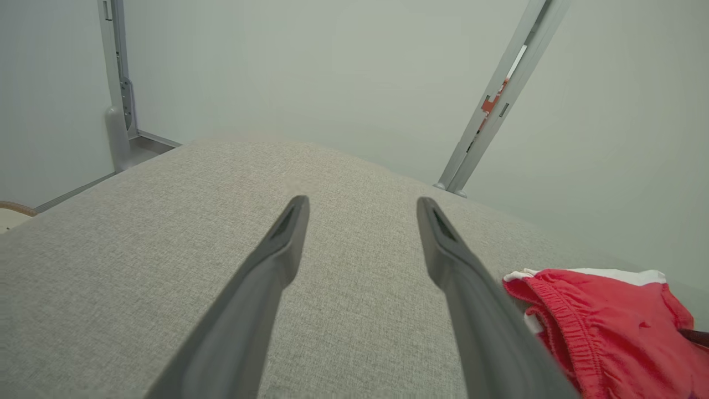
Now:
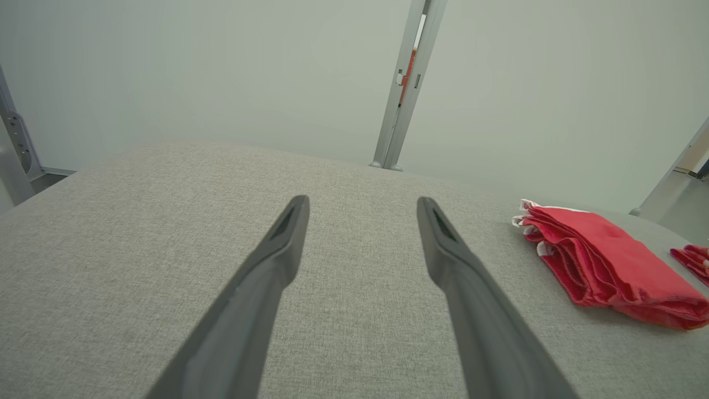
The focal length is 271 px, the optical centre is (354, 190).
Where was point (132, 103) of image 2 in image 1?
[226, 89]
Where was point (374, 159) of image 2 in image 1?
[440, 181]
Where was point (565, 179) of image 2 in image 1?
[646, 242]
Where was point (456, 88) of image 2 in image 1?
[544, 124]
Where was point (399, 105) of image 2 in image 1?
[478, 131]
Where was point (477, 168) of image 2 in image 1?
[548, 210]
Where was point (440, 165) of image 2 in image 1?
[508, 200]
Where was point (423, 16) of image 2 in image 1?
[523, 47]
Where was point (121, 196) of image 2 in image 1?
[225, 180]
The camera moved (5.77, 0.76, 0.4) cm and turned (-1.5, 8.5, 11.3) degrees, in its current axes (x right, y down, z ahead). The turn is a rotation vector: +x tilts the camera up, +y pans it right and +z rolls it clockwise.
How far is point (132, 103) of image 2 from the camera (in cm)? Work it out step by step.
Match in image 1: (226, 89)
Lens distortion: too large to triangulate
Estimated depth ~ 69.2 cm
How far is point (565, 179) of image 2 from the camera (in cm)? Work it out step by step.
Match in image 1: (646, 242)
Lens distortion: too large to triangulate
Estimated depth ~ 86.7 cm
